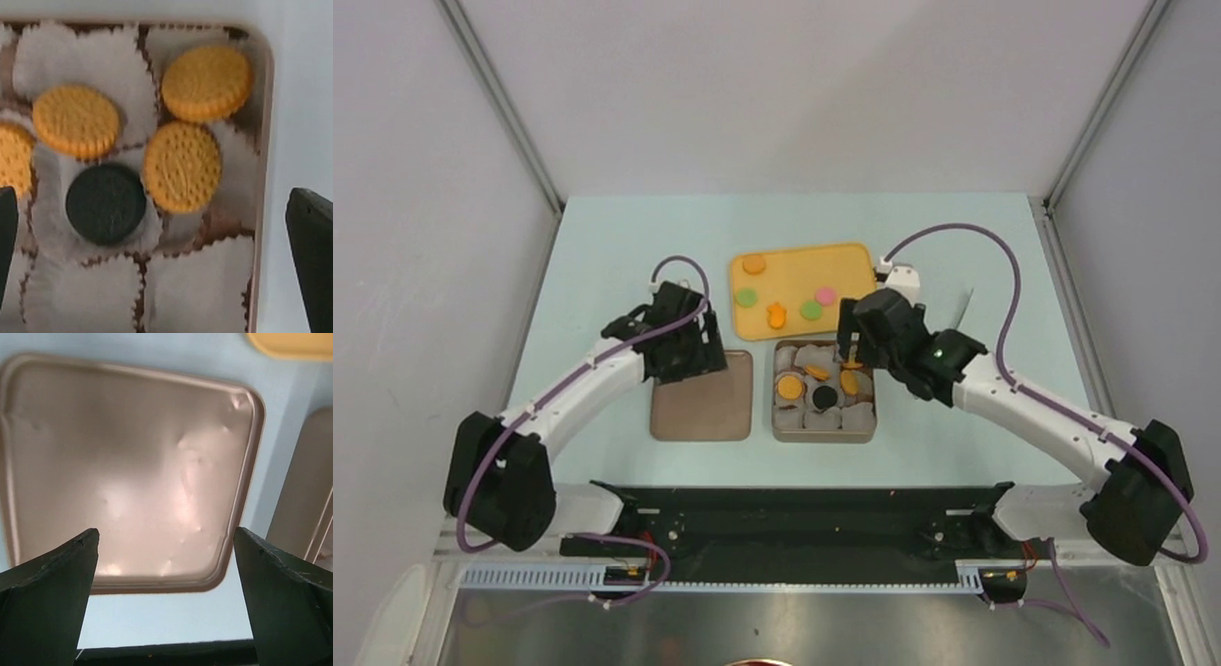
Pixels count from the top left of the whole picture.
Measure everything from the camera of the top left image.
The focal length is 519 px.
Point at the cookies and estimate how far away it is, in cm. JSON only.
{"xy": [182, 163], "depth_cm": 26.8}
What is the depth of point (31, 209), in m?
0.29
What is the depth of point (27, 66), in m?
0.30
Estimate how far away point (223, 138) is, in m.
0.27
